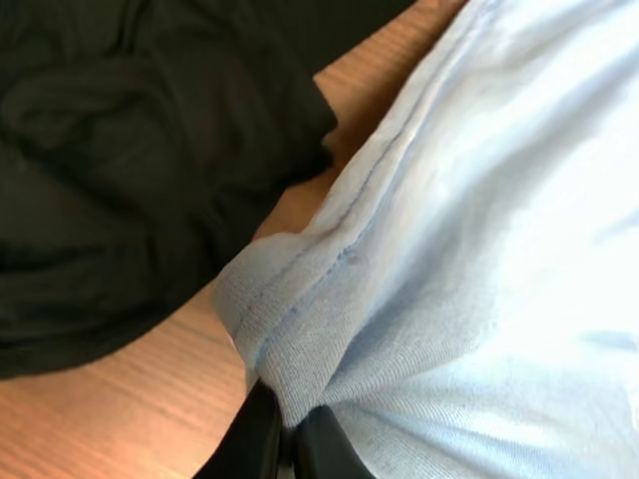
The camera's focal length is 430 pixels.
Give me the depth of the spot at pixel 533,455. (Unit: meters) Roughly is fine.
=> I'd estimate 0.27 m.
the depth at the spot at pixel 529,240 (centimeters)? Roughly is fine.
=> I'd say 28 cm.
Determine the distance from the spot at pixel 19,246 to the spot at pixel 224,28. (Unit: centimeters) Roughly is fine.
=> Just about 21 cm.
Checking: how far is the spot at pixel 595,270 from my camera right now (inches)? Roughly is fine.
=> Looks like 11 in.
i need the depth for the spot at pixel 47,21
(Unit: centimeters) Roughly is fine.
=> Close to 28 cm.
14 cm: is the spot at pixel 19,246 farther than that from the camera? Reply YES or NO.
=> YES
